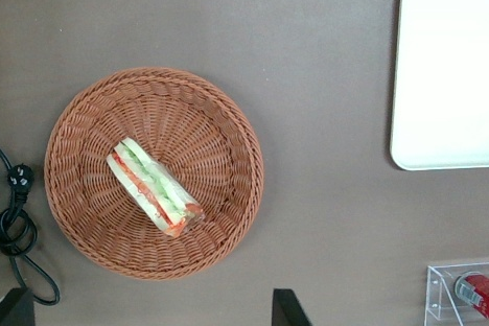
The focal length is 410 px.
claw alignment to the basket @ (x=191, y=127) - right: 21 mm / up: 35 mm
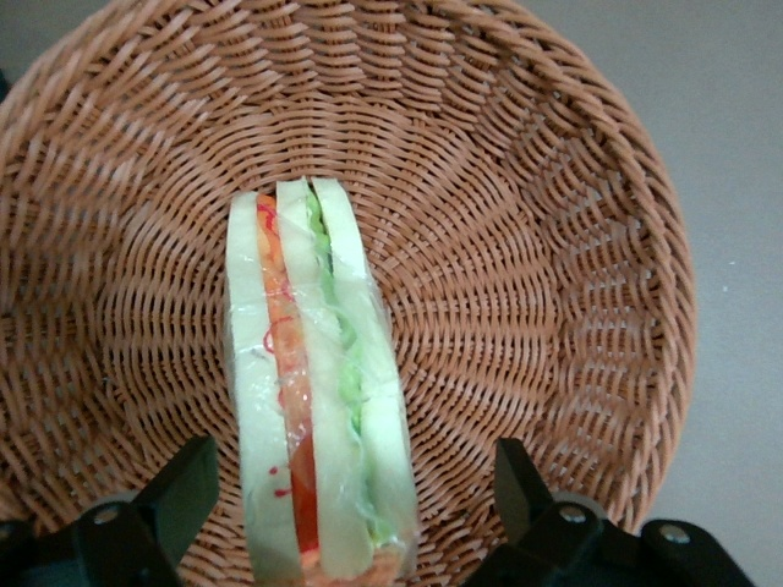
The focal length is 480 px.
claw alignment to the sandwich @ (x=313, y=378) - left: 12 mm / up: 33 mm
